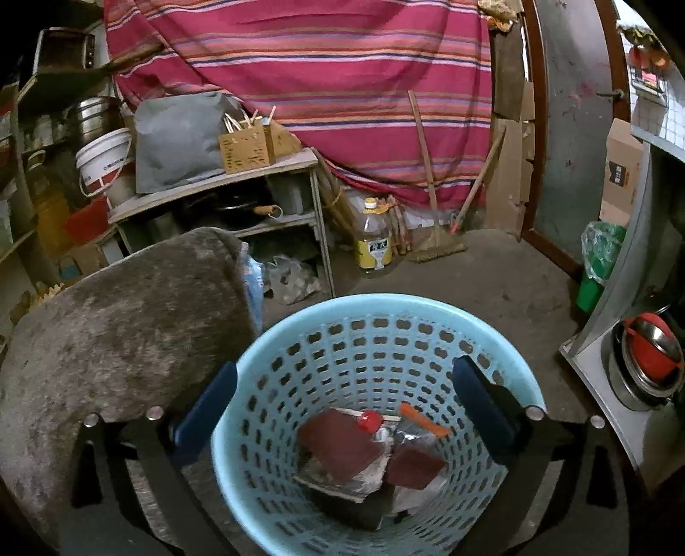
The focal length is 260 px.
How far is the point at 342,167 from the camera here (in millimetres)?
1153

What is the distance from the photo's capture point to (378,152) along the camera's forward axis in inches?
43.91

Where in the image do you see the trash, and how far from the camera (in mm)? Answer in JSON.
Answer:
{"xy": [368, 453], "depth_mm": 248}

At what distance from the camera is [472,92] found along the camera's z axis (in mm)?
978

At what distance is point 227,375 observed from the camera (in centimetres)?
9.3

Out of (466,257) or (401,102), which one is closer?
(401,102)

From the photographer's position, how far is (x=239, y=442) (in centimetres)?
16.0

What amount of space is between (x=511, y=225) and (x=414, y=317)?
1.493 metres

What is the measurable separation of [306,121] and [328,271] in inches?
25.74

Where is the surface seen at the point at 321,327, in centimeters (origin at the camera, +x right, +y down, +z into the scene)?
(-2.2, 4.6, 25.7)

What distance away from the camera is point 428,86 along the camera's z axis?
37.85 inches

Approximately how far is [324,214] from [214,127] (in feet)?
1.973

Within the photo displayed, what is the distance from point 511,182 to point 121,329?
1724 millimetres

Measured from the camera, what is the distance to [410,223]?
4.420ft

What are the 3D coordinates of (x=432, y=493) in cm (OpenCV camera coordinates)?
(11.4, 27.2, 24.1)

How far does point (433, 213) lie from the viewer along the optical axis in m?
1.259

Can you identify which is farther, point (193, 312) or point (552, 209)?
point (552, 209)

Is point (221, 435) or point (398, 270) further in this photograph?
point (398, 270)

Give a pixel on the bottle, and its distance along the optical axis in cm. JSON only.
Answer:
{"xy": [374, 239], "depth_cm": 107.2}
